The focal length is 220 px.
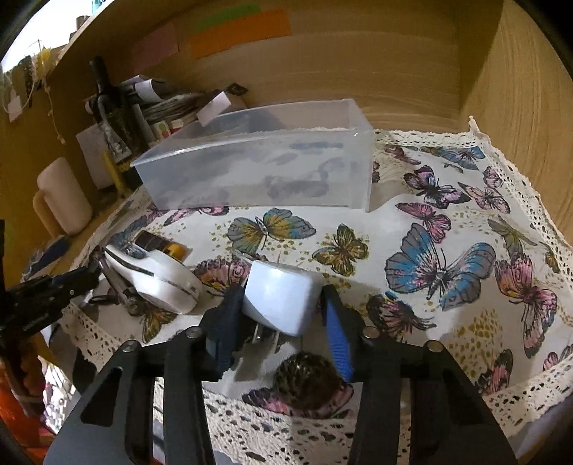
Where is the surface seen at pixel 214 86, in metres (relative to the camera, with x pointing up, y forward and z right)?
(0.311, 0.364, -0.136)

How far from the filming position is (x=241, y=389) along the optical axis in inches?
3.87

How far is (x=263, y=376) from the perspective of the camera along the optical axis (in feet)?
0.339

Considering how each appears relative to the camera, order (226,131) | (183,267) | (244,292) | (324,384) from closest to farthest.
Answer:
(324,384), (244,292), (183,267), (226,131)

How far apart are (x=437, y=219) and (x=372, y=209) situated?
6.5 centimetres

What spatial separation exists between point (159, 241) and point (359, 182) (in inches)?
7.60

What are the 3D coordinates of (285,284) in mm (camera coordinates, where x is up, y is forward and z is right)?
(-22, 100, 2)

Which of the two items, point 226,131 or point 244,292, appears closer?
point 244,292

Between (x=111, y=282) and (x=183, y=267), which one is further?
(x=111, y=282)

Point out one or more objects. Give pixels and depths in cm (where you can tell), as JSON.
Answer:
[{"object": "clear plastic bin", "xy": [258, 168]}, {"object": "white rounded block", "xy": [281, 298], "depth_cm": 10.0}]

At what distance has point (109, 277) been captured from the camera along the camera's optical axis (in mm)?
164

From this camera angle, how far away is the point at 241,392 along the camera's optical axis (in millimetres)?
97

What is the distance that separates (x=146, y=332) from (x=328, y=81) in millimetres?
442

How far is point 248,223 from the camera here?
20.1 centimetres

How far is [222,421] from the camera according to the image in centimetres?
8.4

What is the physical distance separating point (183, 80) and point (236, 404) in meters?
0.540

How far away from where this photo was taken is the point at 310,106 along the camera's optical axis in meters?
0.269

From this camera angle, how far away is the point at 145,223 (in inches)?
9.53
